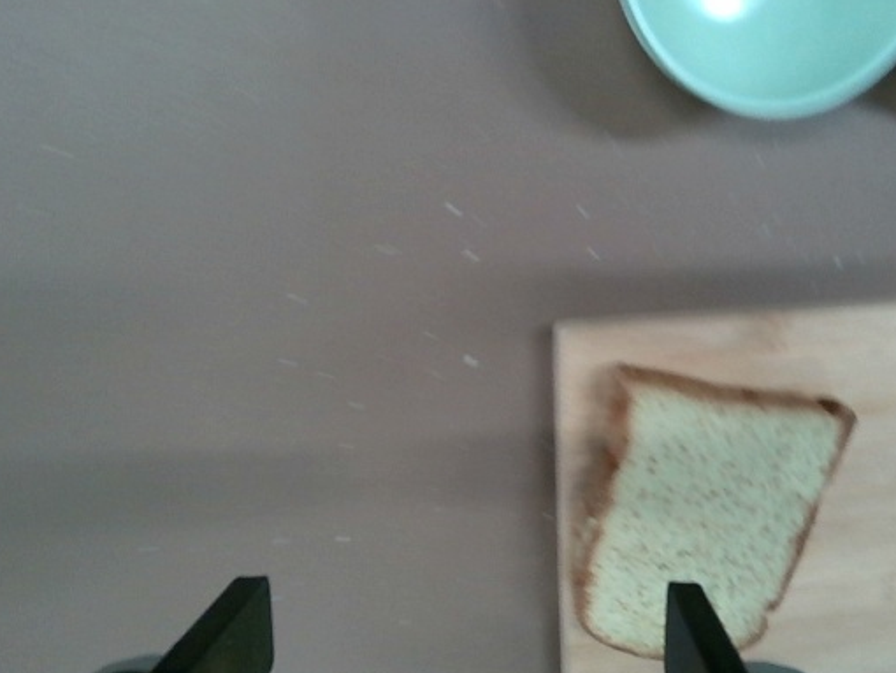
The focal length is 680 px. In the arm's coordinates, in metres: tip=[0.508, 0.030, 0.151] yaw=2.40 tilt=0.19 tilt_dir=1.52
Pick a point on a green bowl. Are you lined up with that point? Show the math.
Green bowl: at (773, 21)
Where the gripper would land: (450, 391)
Gap right in the picture ≈ 0.133 m
Gap up in the picture ≈ 0.157 m
Picture right, in the arm's axes = (cos(yaw), sin(yaw)) = (cos(2.40), sin(2.40)) = (-0.737, 0.675)
Picture up, in the arm's axes = (-sin(yaw), cos(yaw)) = (-0.675, -0.737)
Move = gap right · picture right + gap up · picture up = 0.133 · (-0.737, 0.675) + 0.157 · (-0.675, -0.737) = (-0.204, -0.026) m
Goal = tip + move = (0.508, 0.030) + (-0.204, -0.026) = (0.304, 0.004) m
Length of the move = √((-0.204)² + (-0.026)²) = 0.206 m
Lined up (within 0.02 m)? 0.206 ≥ 0.02, so no
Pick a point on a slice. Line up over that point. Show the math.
Slice: at (703, 492)
Where the gripper would land: (450, 391)
Gap right in the picture ≈ 0.115 m
Gap up in the picture ≈ -0.046 m
Picture right, in the arm's axes = (cos(yaw), sin(yaw)) = (cos(2.40), sin(2.40)) = (-0.737, 0.675)
Picture up, in the arm's axes = (-sin(yaw), cos(yaw)) = (-0.675, -0.737)
Move = gap right · picture right + gap up · picture up = 0.115 · (-0.737, 0.675) + (-0.046) · (-0.675, -0.737) = (-0.054, 0.112) m
Goal = tip + move = (0.508, 0.030) + (-0.054, 0.112) = (0.454, 0.142) m
Length of the move = √((-0.054)² + 0.112²) = 0.124 m
Lined up already (within 0.02 m)? 0.124 ≥ 0.02, so no
